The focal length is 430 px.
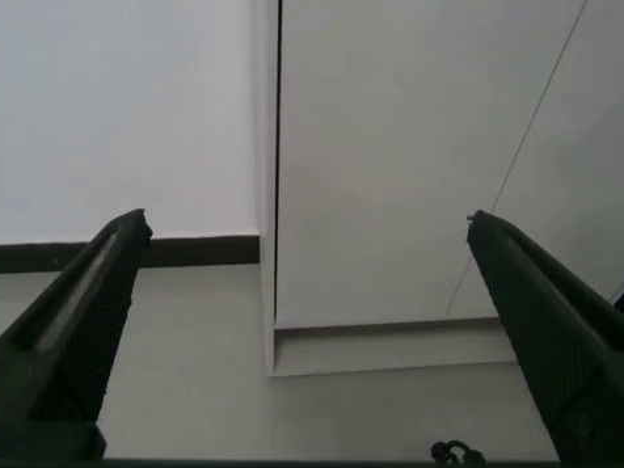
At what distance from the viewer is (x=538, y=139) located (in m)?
0.393

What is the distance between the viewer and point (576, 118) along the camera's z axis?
0.384m

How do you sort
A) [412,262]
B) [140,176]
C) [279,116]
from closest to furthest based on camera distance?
[279,116]
[412,262]
[140,176]

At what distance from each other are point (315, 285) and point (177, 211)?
0.986ft

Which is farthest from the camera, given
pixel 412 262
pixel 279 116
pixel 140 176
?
pixel 140 176

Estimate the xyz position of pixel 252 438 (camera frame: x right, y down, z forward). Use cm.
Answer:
(-7.9, 26.7, 54.8)

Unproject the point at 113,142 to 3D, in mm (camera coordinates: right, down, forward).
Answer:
(-277, -128, 576)

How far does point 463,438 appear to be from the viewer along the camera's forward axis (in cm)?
58.3

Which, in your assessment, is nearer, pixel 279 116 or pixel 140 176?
pixel 279 116

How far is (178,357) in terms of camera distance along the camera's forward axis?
2.014 ft

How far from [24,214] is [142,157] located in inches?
8.44

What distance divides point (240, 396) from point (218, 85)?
0.422m

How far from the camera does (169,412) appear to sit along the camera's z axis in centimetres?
55.8

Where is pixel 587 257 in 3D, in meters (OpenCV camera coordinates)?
(0.306, 0.027, 0.499)

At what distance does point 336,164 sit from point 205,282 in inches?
16.21

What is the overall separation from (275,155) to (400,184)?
0.121 meters

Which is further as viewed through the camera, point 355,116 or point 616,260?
point 616,260

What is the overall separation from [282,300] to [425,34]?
300mm

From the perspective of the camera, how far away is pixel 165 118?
0.568 meters

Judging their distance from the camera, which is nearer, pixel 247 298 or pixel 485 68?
pixel 485 68

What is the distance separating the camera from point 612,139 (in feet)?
1.323

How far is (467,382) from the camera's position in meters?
0.641

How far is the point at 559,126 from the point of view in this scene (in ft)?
1.271
